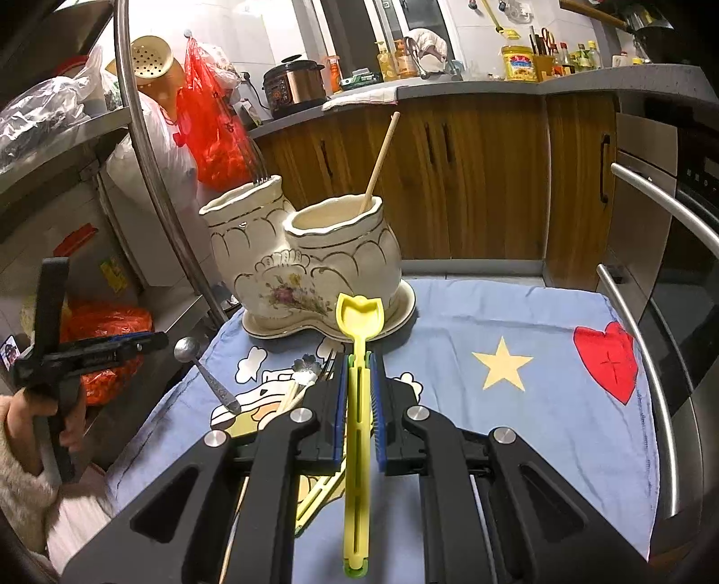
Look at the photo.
* **estimated depth of the yellow spoon @ x=359, y=323:** 14.1 cm
* **the blue cartoon cloth @ x=517, y=323 depth value:** 21.9 cm
* **the cream two-pot holder @ x=310, y=265 camera distance:** 20.3 cm
* **more remote of the point at x=299, y=103 and the point at x=576, y=328:** the point at x=299, y=103
* **closer: the point at x=442, y=89 or the point at x=299, y=162:** the point at x=442, y=89
* **measured depth of the point at x=361, y=163:** 96.2 cm
* **lens-to-point at x=431, y=287 distance:** 29.1 cm
